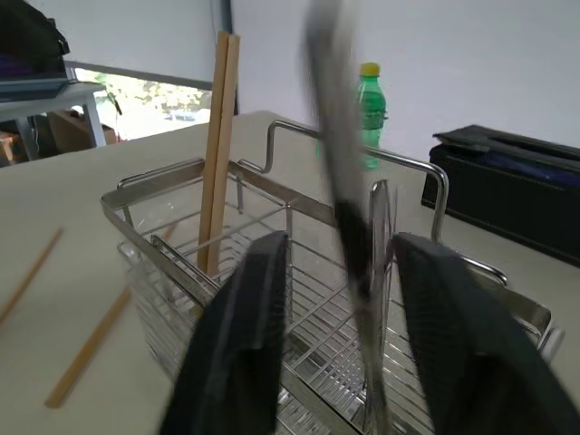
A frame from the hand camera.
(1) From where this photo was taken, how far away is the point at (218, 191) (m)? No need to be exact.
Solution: 0.24 m or so.
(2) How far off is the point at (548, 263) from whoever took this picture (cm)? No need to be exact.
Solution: 38 cm.
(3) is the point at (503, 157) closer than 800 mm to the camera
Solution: Yes
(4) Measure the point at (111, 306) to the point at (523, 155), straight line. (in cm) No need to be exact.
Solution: Estimated: 46 cm.
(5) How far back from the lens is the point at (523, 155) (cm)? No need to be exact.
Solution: Roughly 40 cm.
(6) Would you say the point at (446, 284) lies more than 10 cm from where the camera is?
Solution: No
